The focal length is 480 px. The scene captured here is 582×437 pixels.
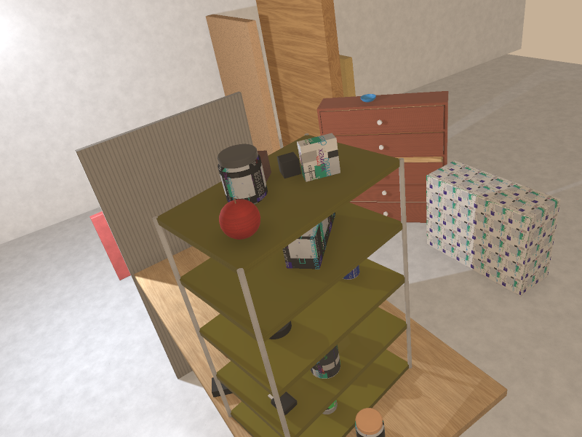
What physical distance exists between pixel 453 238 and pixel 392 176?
493 mm

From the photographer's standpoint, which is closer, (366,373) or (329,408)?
(329,408)

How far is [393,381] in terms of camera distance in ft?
4.180

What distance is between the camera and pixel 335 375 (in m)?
1.130

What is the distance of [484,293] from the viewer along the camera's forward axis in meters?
2.374

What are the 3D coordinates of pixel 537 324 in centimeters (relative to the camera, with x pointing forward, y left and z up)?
(216.4, -112.2, -48.1)

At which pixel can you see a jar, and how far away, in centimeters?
[242, 173], 87.3 centimeters

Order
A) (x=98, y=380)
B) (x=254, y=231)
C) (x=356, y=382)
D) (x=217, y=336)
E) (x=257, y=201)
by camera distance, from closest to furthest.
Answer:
(x=254, y=231), (x=257, y=201), (x=217, y=336), (x=356, y=382), (x=98, y=380)

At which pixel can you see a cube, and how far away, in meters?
(289, 164), 0.972 meters

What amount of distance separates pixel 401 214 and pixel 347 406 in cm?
53.9

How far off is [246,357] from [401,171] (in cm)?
51.1

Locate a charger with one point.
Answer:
(285, 401)

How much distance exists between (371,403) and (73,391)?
167.5 centimetres

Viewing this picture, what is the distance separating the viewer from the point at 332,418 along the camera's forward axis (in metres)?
1.212

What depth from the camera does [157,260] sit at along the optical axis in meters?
1.934

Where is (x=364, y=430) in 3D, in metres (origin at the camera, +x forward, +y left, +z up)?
(1.068, -0.166, -0.476)

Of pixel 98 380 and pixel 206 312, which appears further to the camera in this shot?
pixel 98 380

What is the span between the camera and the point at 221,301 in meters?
0.937

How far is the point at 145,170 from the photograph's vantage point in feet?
5.776

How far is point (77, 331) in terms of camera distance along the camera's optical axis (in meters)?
2.636
